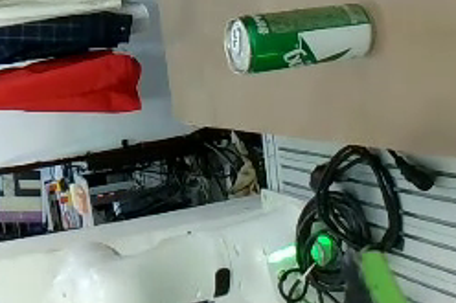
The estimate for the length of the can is 5.5 inches.
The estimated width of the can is 2.0 inches.
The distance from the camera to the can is 22.3 inches.
